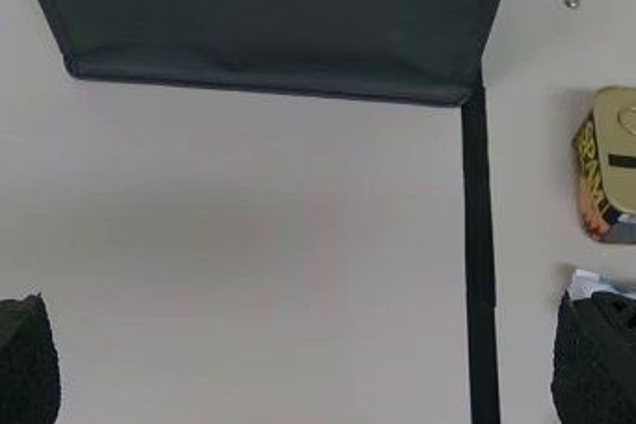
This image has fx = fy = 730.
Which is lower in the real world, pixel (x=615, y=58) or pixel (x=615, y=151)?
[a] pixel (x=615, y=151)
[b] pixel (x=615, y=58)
b
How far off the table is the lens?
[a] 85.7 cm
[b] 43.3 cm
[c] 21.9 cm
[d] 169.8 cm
b
